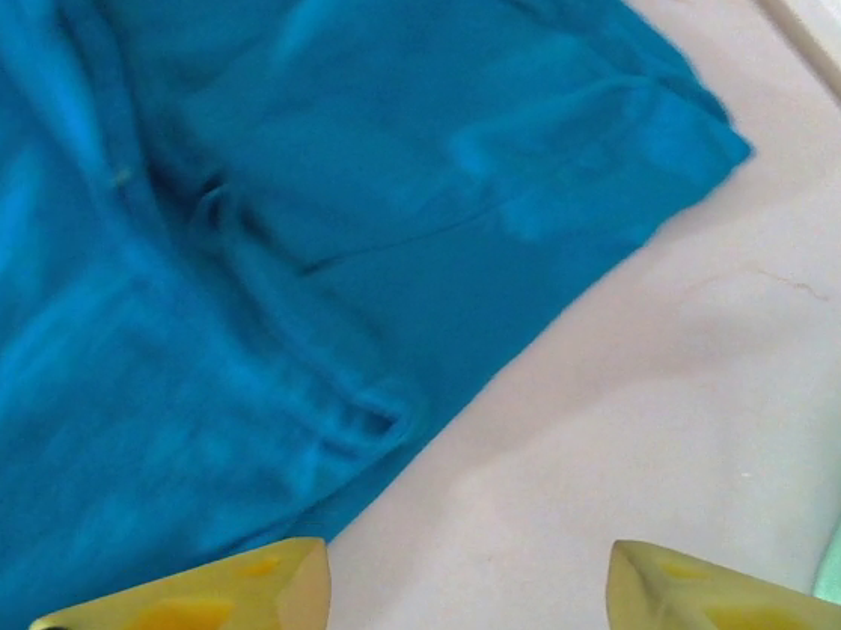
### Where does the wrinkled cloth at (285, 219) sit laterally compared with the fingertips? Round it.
The TCP must translate sideways to align with the wrinkled cloth, by 7 cm left.

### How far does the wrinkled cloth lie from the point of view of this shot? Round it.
In camera coordinates, the wrinkled cloth has a depth of 23 cm.

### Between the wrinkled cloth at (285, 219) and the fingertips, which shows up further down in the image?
In the image, the fingertips appear further down.

